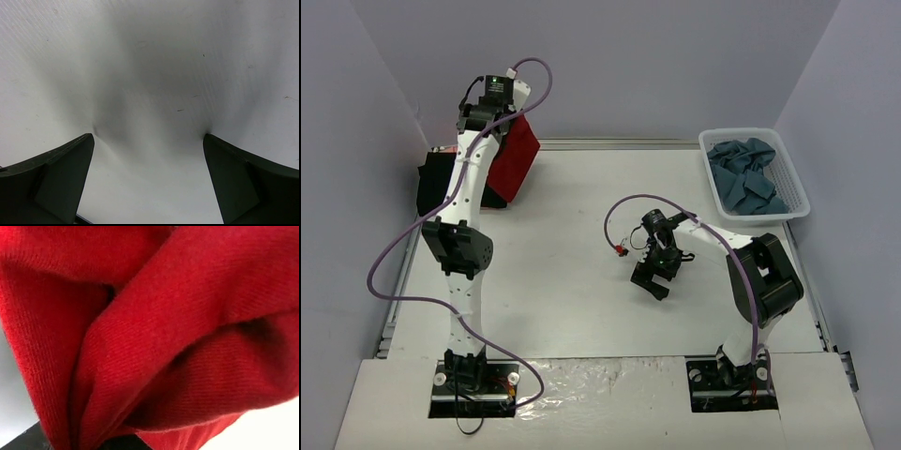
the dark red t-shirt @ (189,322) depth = 8.5 cm
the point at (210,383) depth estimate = 9.3 cm
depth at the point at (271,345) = 9.5 cm
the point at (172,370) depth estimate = 9.6 cm
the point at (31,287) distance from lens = 7.8 cm
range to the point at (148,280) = 9.0 cm
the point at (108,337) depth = 8.5 cm
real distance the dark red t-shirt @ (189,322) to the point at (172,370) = 1.7 cm
